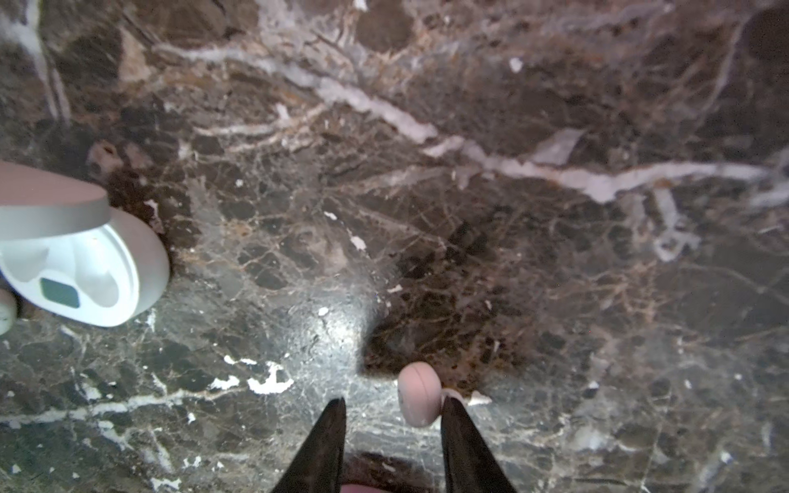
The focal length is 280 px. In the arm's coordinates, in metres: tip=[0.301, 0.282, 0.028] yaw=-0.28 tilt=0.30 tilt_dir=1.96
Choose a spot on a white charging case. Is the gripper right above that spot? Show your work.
White charging case: pixel (83, 257)
Where the gripper would land: (395, 385)
Offset right in the picture ≈ -0.101 m
Offset up in the picture ≈ 0.049 m
Picture right, in the arm's axes = (cos(yaw), sin(yaw)) = (cos(-0.28), sin(-0.28)) = (0.961, -0.276)
Picture up, in the arm's axes = (-sin(yaw), cos(yaw)) = (0.276, 0.961)
Move = offset right × picture right + offset up × picture up = -0.101 × (0.961, -0.276) + 0.049 × (0.276, 0.961) = (-0.084, 0.075) m
Target = tip + move = (0.301, 0.282) + (-0.084, 0.075) = (0.217, 0.357) m
Length of the move = √((-0.084)² + 0.075²) = 0.113 m
Lined up (within 0.02 m)? 0.113 ≥ 0.02, so no
